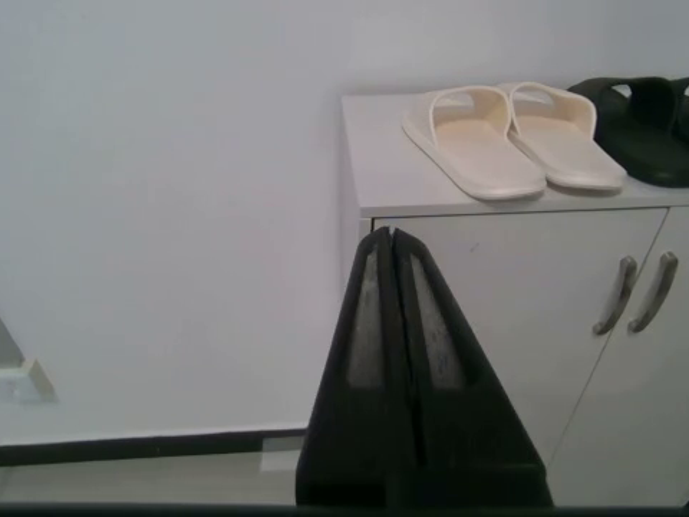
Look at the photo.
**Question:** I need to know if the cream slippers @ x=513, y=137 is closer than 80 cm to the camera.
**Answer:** yes

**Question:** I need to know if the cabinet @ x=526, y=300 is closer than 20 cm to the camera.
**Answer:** no

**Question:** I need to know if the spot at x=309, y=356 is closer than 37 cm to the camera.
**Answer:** no

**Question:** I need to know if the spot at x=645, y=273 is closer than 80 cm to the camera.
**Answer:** yes

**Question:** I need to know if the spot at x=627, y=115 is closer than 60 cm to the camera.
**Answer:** yes

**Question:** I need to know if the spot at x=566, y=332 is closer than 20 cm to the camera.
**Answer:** no

